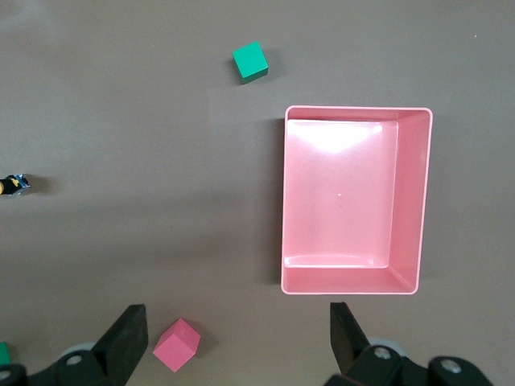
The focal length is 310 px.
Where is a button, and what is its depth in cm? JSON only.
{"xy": [12, 185], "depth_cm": 56.7}
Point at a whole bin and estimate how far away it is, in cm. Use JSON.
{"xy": [410, 201], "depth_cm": 56.6}
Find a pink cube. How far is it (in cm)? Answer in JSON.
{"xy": [177, 344], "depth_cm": 60.1}
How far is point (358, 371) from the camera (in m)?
0.094
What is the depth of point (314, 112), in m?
0.540
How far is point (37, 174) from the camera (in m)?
0.614
